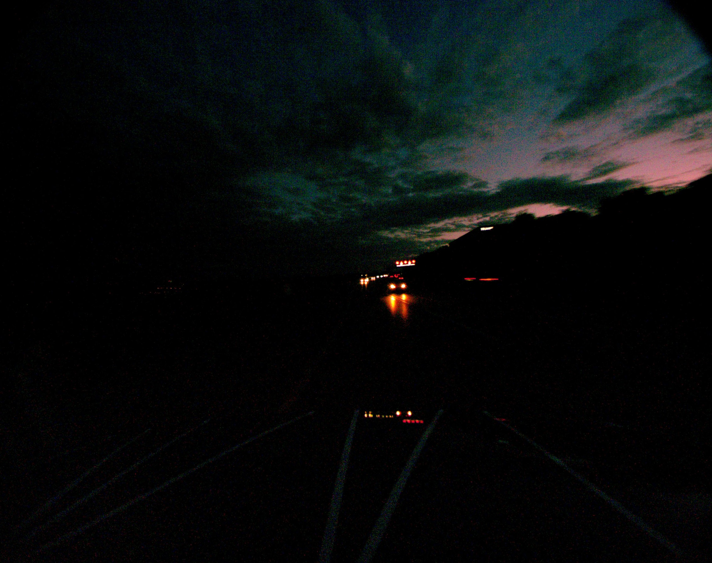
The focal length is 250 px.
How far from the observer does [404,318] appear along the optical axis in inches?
417

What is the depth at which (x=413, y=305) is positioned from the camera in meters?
15.6

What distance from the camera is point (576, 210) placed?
46.8 metres

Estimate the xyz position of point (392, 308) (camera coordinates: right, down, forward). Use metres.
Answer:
(2.03, 1.40, 14.59)

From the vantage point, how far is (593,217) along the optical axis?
44.4m

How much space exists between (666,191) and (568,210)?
15720 millimetres

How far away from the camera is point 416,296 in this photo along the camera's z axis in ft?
76.0

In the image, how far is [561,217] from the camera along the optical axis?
157ft

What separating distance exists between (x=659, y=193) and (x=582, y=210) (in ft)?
45.1

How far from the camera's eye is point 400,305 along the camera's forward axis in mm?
15881

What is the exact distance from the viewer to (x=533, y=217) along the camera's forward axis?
56366 millimetres

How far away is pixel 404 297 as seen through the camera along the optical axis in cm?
2290

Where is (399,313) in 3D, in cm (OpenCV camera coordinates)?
(204, 143, 1211)

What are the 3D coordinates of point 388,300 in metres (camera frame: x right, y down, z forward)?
(2.52, 1.28, 20.13)

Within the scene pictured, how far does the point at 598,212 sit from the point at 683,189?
8.65 m
